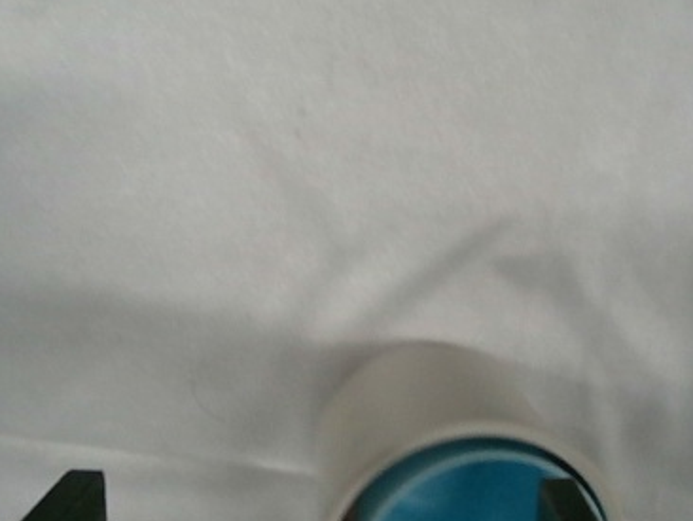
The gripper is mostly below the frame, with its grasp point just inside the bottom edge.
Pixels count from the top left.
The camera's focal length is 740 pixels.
- alignment move for the cloth at pixel (180, 91)? A rough figure will do.
- left by 6 cm, up by 10 cm
- If the gripper moves 5 cm in the direction it points, is it still short of the cloth at pixel (180, 91), or not? Reply YES or NO.
- YES
